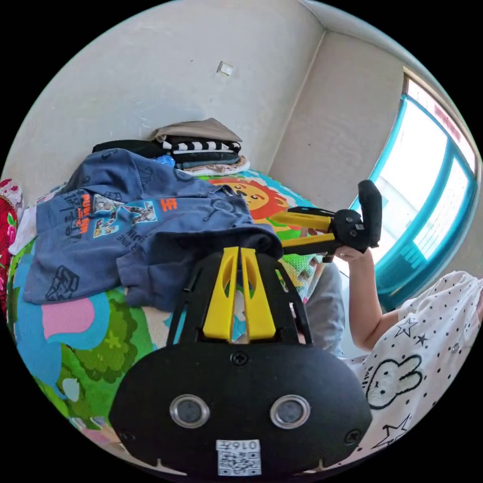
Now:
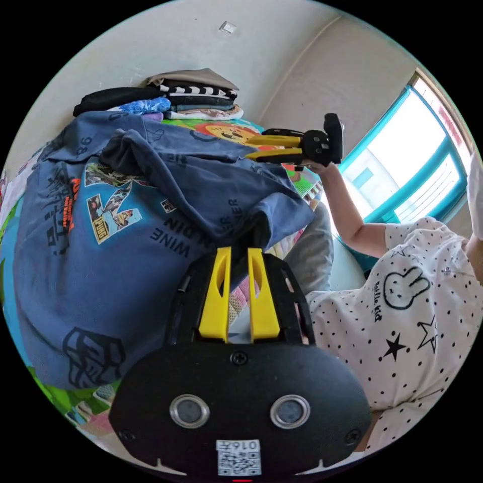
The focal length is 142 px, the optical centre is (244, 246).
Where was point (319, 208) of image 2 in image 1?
[327, 271]
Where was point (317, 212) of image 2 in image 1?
[324, 276]
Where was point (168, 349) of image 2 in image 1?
on the gripper
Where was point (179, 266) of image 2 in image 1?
hidden
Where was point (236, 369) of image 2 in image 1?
on the gripper
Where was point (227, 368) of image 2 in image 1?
on the gripper
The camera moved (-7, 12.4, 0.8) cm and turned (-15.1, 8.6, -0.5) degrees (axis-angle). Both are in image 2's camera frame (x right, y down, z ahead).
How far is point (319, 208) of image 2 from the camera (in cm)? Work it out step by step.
Match in image 1: (327, 271)
Lens distortion: too large to triangulate
Depth ≈ 56.3 cm
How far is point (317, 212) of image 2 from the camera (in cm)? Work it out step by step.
Match in image 1: (324, 276)
Lens distortion: too large to triangulate
Depth ≈ 55.8 cm
